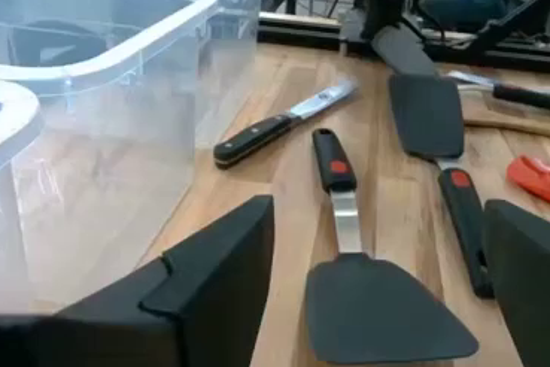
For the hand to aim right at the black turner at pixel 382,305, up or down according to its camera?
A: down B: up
A
